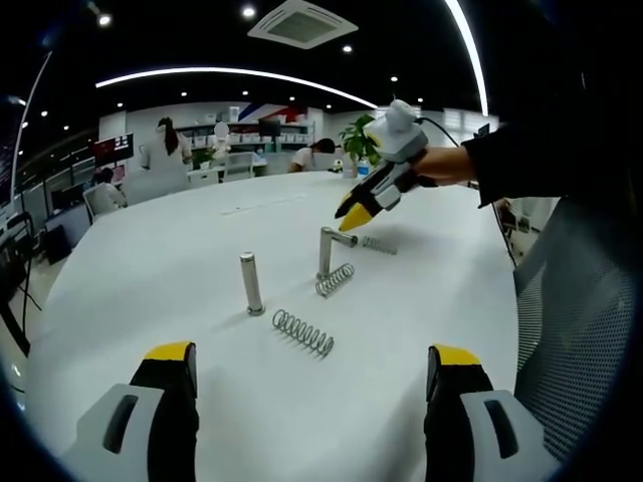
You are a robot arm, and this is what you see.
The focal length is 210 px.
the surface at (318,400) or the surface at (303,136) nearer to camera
surface at (318,400)

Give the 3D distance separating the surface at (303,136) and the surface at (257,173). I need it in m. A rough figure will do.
3.51

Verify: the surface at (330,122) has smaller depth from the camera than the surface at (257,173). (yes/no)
No

